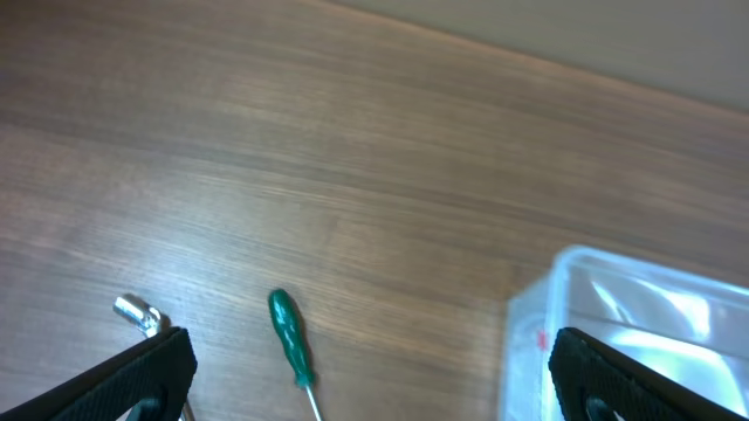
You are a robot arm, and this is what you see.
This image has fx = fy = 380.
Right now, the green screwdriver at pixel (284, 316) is 0.207 m from the gripper tips.
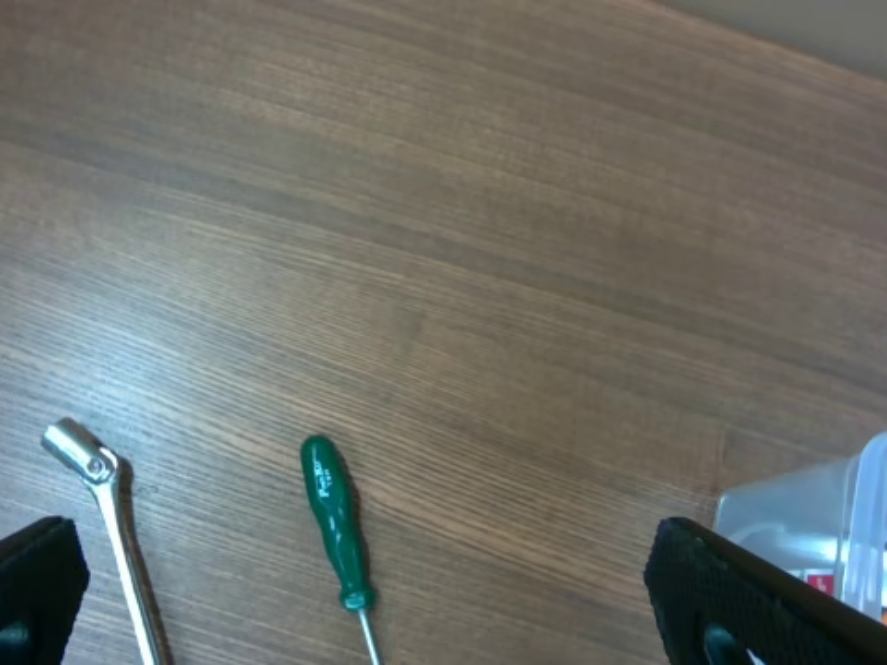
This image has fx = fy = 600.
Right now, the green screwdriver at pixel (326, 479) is 0.165 m from the gripper tips.
